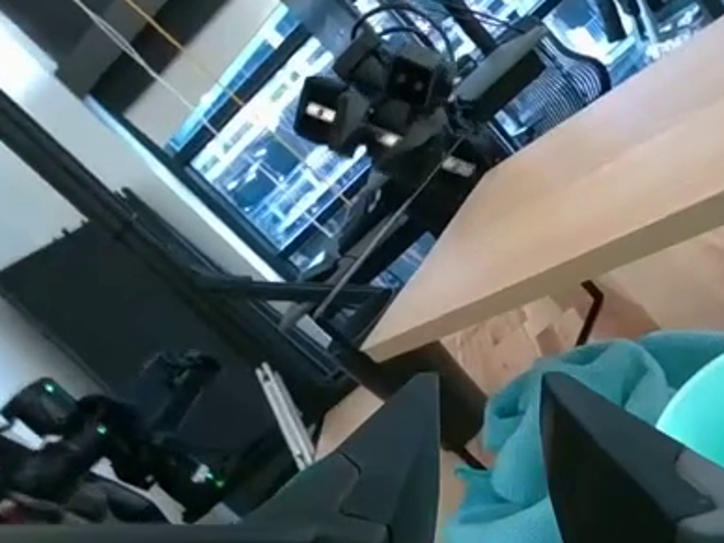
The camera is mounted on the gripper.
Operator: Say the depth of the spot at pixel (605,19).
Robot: 10.6 feet
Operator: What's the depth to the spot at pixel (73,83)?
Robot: 11.4 feet
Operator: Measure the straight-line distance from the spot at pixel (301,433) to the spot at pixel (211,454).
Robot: 0.8 feet
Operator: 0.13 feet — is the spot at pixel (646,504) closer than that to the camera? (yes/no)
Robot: no
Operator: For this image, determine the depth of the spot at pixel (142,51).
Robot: 11.4 feet
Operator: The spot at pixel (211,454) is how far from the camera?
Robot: 3.2 feet
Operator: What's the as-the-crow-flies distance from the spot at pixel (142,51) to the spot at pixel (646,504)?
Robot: 12.5 feet
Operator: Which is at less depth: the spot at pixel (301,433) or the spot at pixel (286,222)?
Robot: the spot at pixel (301,433)
